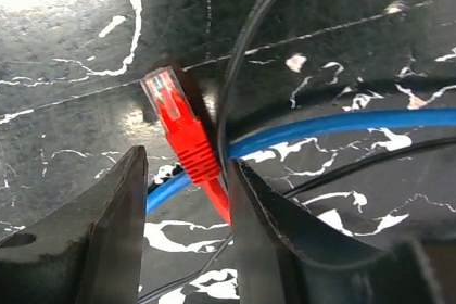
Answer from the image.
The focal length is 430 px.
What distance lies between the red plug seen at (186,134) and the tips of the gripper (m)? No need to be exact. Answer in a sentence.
The separation between the fingertips and the red plug seen at (186,134) measures 0.01 m.
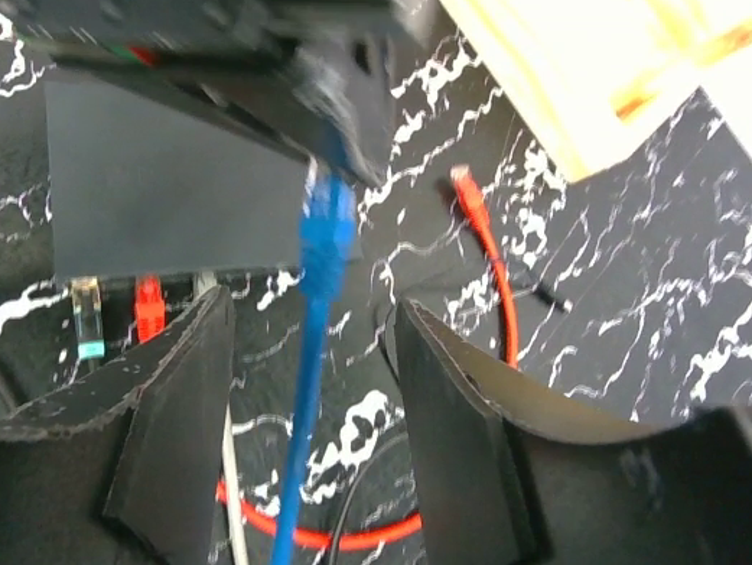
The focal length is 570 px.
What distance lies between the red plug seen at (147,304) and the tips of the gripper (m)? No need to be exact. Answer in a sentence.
The separation between the fingertips and the red plug seen at (147,304) measures 0.14 m.
